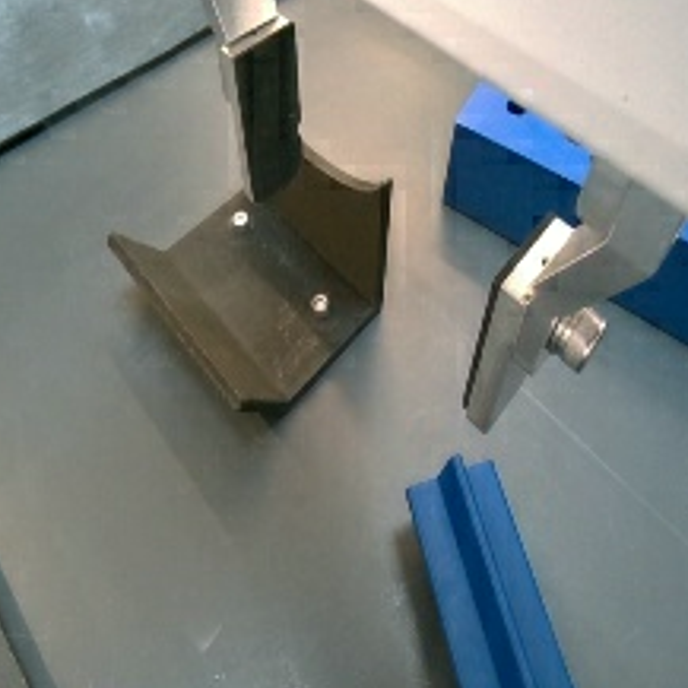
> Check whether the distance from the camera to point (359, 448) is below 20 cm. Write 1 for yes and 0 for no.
0
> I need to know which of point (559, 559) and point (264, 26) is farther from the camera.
point (559, 559)
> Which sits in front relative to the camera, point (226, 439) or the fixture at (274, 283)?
point (226, 439)
